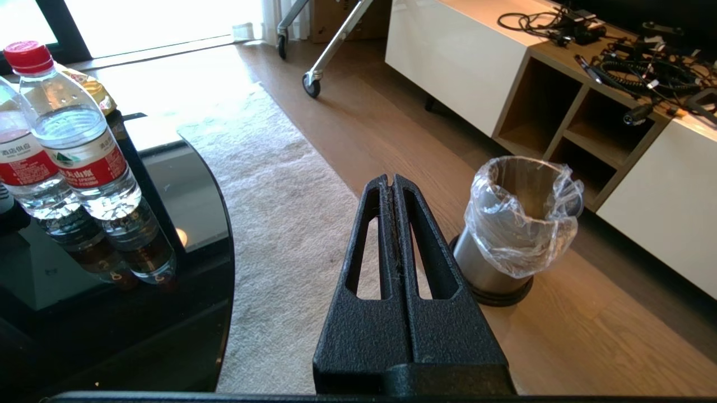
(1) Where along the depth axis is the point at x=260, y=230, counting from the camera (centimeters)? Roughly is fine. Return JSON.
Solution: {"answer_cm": 102}
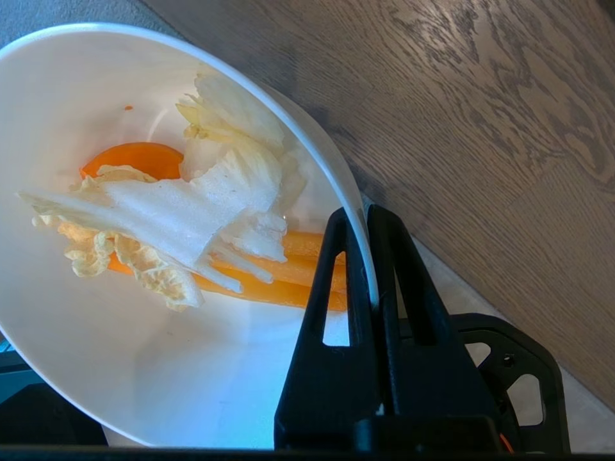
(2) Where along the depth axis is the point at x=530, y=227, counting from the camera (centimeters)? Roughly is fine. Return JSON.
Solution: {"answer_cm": 71}
